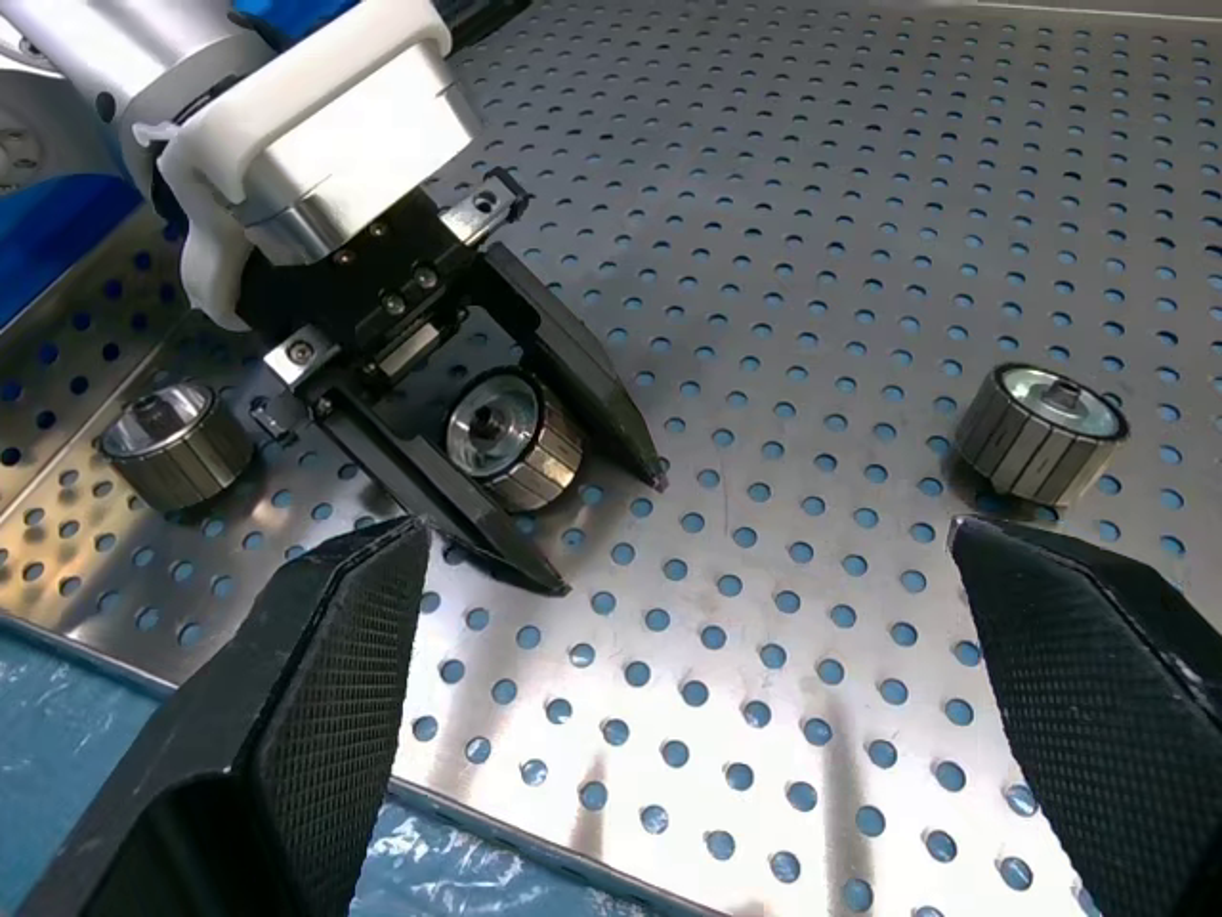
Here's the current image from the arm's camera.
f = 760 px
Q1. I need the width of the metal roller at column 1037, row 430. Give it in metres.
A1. 0.036 meters

